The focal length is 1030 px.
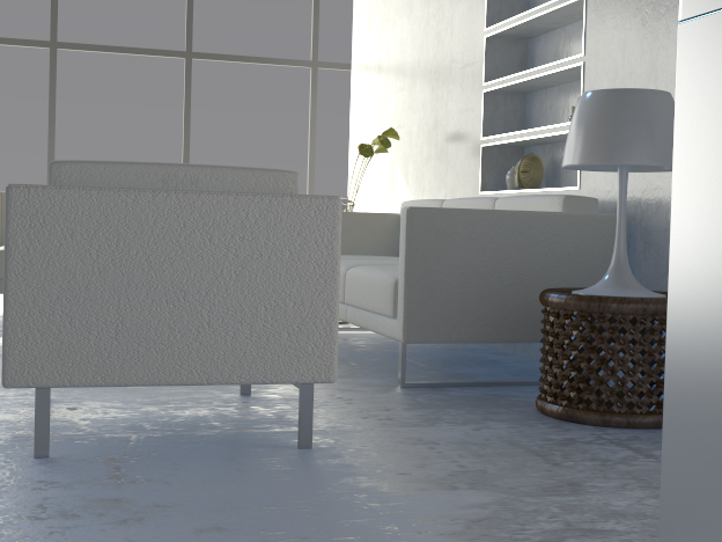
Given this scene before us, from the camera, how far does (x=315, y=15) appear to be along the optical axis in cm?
780

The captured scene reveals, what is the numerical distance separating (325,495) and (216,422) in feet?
2.48

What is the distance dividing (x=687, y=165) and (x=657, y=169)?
2.26m

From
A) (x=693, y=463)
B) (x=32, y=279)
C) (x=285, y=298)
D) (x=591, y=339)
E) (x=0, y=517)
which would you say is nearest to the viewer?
(x=693, y=463)

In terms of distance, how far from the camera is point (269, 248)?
2.34 metres

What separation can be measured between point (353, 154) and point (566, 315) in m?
4.05

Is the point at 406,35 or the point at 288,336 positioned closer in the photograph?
the point at 288,336

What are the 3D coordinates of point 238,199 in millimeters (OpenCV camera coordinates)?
(-276, -161, 2316)

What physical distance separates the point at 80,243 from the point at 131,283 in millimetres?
139

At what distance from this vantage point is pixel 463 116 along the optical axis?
16.4 ft

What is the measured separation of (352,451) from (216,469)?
0.36 m

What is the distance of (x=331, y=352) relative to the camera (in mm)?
2399

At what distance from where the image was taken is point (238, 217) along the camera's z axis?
7.61 ft

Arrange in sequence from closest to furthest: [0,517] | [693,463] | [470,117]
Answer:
[693,463], [0,517], [470,117]

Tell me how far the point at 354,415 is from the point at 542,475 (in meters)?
0.75

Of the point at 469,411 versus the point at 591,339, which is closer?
the point at 469,411

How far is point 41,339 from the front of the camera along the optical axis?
2.21 meters

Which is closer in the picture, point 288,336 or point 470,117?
point 288,336

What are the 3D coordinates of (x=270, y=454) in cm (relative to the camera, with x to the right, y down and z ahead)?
(-21, 42, 234)

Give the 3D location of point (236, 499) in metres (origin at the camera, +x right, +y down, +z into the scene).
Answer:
(-0.24, 0.43, 1.95)

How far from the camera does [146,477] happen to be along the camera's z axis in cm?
210

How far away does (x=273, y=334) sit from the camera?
2.36 meters

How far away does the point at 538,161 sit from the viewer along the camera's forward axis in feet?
14.8
